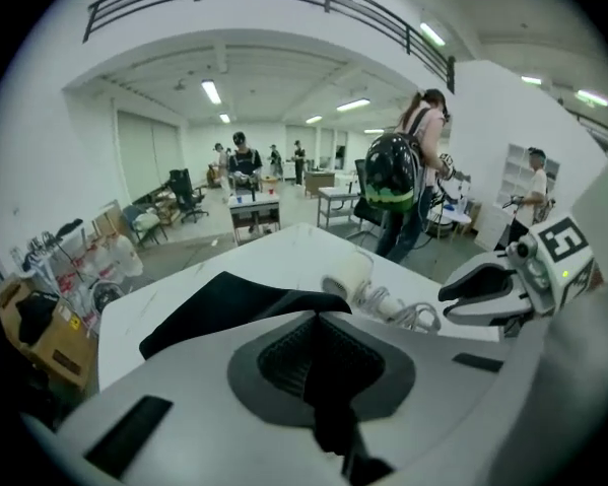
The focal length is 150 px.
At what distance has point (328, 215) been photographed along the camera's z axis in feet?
7.233

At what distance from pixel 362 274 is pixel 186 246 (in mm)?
2389

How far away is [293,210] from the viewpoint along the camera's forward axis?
3.481 m

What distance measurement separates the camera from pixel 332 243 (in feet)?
1.596

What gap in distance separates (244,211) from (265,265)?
1487mm

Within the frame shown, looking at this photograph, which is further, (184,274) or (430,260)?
(430,260)

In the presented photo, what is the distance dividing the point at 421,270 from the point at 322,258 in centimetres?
161.8

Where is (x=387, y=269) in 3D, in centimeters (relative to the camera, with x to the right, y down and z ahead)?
(22.2, 7.3, 37.7)

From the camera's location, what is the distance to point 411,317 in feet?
0.690

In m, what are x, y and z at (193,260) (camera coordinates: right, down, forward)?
(-1.210, 0.197, 1.500)

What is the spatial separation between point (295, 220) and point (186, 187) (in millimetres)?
2310

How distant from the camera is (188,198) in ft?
8.753

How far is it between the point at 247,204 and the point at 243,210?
3.69 inches

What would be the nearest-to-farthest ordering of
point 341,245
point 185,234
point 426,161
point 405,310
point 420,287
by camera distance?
point 405,310, point 420,287, point 341,245, point 426,161, point 185,234

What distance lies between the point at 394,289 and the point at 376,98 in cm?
469.0

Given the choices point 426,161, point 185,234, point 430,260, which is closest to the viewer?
point 426,161

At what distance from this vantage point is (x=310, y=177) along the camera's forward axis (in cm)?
412.4

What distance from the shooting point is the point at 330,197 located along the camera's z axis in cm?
202.9

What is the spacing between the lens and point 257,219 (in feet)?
6.576

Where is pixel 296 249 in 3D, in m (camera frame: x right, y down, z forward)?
(-0.021, 0.018, 0.459)

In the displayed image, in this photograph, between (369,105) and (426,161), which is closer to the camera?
(426,161)

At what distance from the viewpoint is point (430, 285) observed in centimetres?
31.7

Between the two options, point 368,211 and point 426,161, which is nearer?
point 426,161
